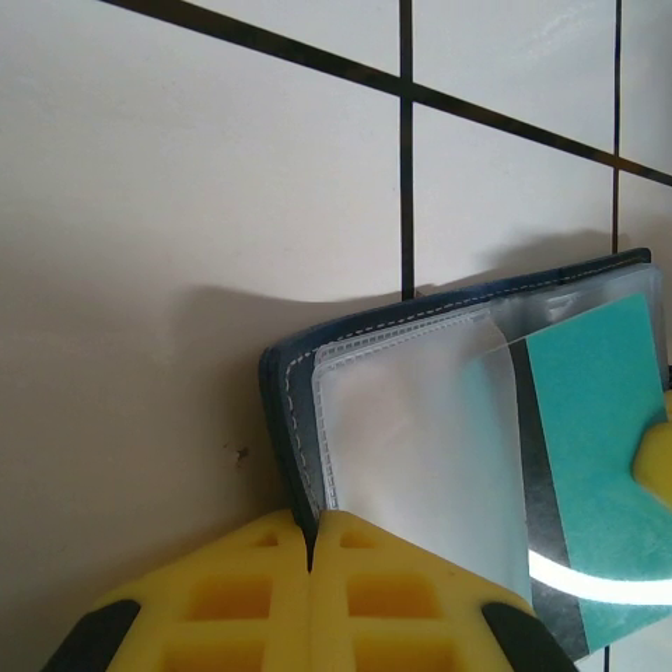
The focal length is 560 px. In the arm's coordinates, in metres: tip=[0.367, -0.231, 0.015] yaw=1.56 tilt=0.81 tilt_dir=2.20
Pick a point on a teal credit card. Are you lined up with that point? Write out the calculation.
Teal credit card: pixel (592, 448)
Where the gripper would land, going straight down: (287, 530)
Gap right in the picture ≈ 0.080 m
Gap up in the picture ≈ 0.007 m
Picture right, in the arm's axes = (cos(yaw), sin(yaw)) = (cos(1.56), sin(1.56)) = (0.011, 1.000)
Picture up, in the arm's axes = (-sin(yaw), cos(yaw)) = (-1.000, 0.011)
Move = gap right × picture right + gap up × picture up = 0.080 × (0.011, 1.000) + 0.007 × (-1.000, 0.011) = (-0.006, 0.080) m
Target = tip + move = (0.367, -0.231) + (-0.006, 0.080) = (0.361, -0.151) m
Distance to move = √((-0.006)² + 0.080²) = 0.080 m
Lined up (within 0.02 m)? 0.080 ≥ 0.02, so no
